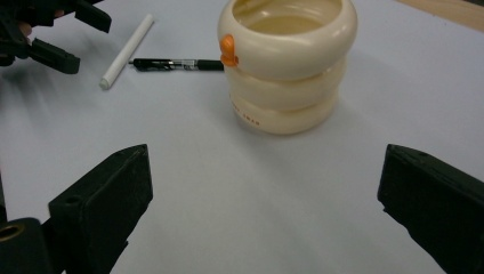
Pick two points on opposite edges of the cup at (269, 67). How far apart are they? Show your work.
Actual size ≈ 9.6 cm
Opposite edges: (224, 67), (345, 67)
Size in the image = 345 - 224 = 121 px
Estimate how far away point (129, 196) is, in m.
0.076
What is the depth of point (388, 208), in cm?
8.6
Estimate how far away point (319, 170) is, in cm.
20.7
